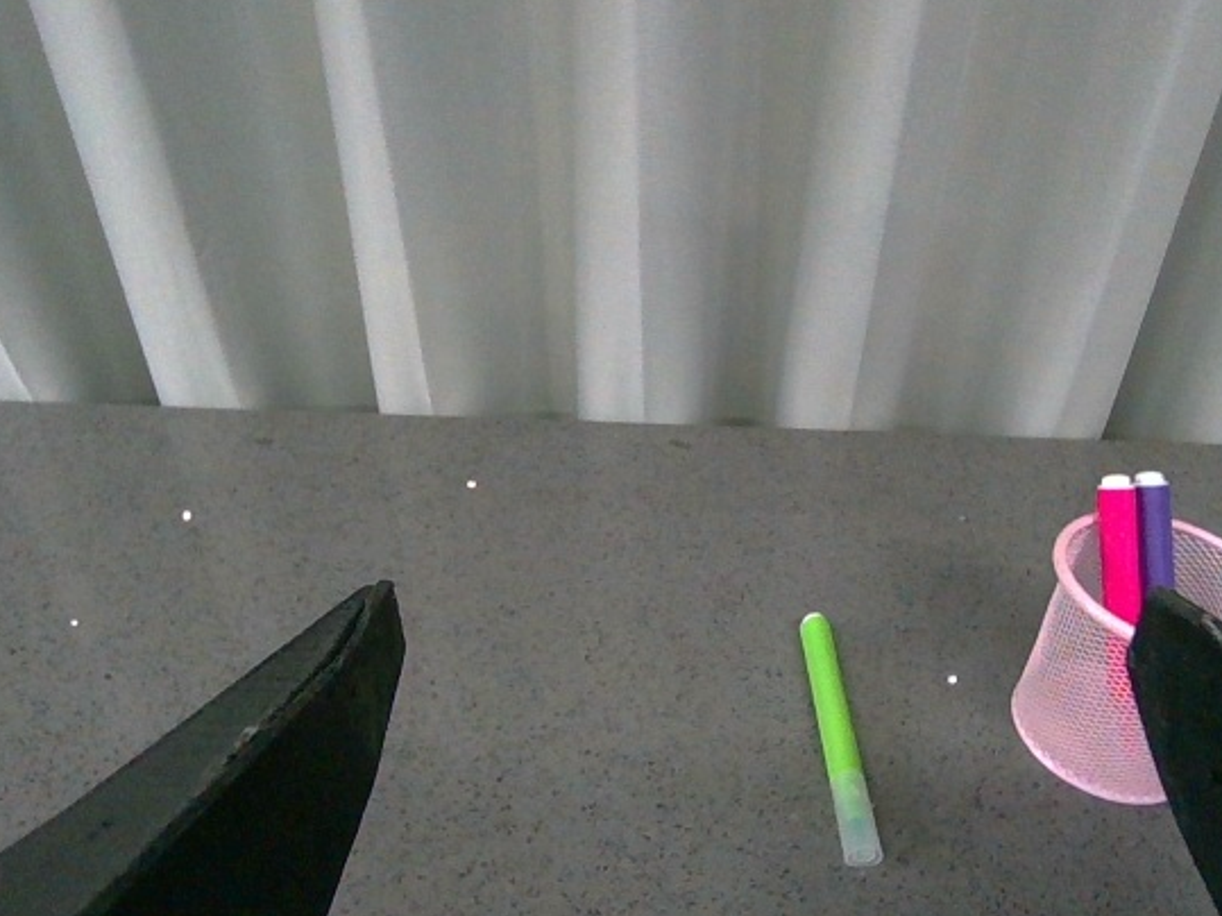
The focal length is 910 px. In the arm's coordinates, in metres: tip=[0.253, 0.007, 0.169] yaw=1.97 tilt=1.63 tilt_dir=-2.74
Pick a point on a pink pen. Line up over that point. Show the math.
Pink pen: at (1116, 488)
Spot straight below the gripper: below the picture
Gap right in the picture ≈ 0.169 m
Gap up in the picture ≈ 0.227 m
Picture right, in the arm's axes = (cos(yaw), sin(yaw)) = (cos(1.97), sin(1.97)) = (-0.389, 0.921)
Picture up, in the arm's axes = (-sin(yaw), cos(yaw)) = (-0.921, -0.389)
Move = gap right × picture right + gap up × picture up = 0.169 × (-0.389, 0.921) + 0.227 × (-0.921, -0.389) = (-0.275, 0.067) m
Target = tip + move = (0.253, 0.007) + (-0.275, 0.067) = (-0.022, 0.074) m
Length of the move = √((-0.275)² + 0.067²) = 0.283 m
Lined up already (within 0.02 m)? 0.283 ≥ 0.02, so no
